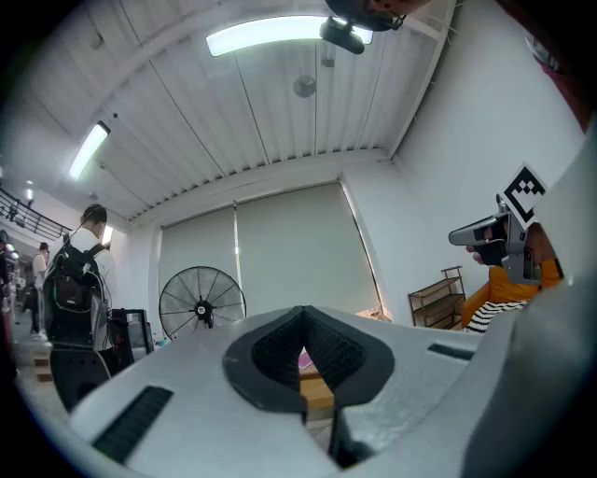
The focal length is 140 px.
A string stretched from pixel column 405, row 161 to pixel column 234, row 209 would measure 2.97 m.
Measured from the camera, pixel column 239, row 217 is 2.08 m away.
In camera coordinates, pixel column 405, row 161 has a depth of 1.87 m.
